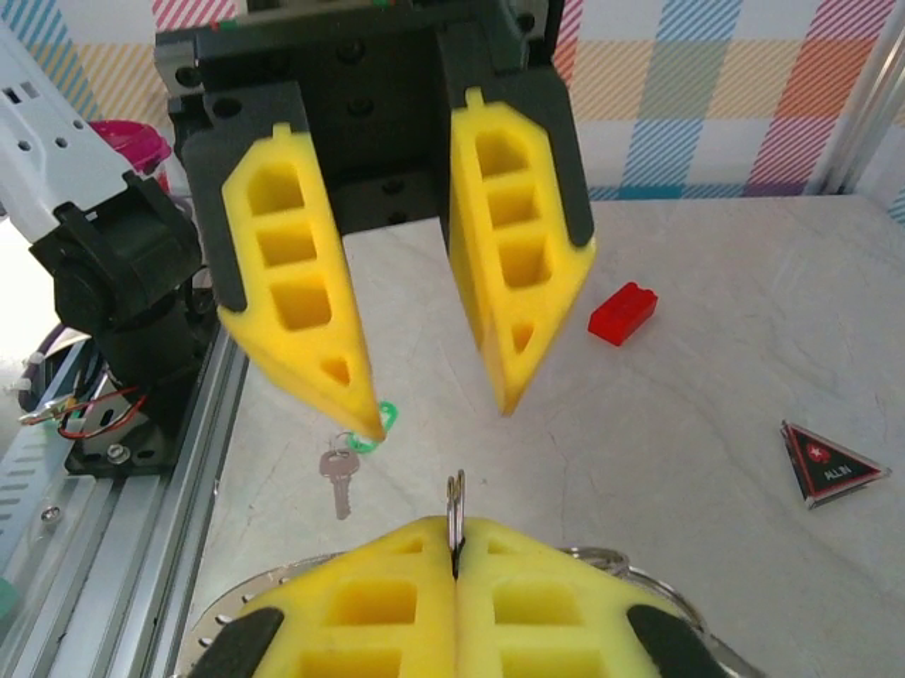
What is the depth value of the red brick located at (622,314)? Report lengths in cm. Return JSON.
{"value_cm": 47.4}
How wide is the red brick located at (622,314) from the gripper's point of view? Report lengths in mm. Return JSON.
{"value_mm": 36}
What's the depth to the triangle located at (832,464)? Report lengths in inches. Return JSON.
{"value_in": 14.7}
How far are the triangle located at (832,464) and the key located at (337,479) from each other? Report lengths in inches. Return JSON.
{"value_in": 13.2}
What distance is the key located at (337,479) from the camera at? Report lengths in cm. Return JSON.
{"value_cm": 36.9}
